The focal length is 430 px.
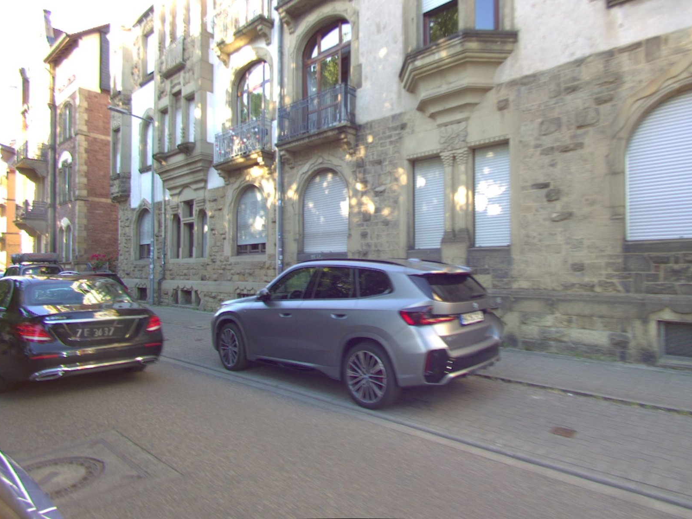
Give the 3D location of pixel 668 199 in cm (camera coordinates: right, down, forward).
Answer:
(469, -86, 617)

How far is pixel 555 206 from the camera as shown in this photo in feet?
23.1

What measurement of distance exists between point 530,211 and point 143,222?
1625 centimetres

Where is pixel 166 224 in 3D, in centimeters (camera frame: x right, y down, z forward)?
(-689, -132, 1668)

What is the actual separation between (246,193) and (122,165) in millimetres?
9063

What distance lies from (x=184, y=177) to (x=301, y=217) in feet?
19.4

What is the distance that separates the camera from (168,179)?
1593 centimetres

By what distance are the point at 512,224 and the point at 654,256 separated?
226 centimetres

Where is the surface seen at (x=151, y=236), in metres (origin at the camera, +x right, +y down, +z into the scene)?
(-7.58, -0.87, 16.99)

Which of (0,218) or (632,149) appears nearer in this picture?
(632,149)

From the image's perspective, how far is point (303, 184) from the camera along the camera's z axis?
447 inches

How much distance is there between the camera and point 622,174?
638 centimetres

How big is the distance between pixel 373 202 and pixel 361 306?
5232 mm

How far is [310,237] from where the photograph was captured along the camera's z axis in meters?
11.4

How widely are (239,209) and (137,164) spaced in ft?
25.8

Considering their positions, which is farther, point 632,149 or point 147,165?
point 147,165

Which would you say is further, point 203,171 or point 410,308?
point 203,171

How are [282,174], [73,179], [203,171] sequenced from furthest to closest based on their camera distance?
1. [73,179]
2. [203,171]
3. [282,174]

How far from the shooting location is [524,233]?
24.1 ft

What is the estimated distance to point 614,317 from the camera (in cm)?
633

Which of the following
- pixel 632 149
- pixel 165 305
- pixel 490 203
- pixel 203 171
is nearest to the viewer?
pixel 632 149

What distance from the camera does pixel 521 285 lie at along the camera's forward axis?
737 cm

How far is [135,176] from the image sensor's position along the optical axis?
18.8 metres
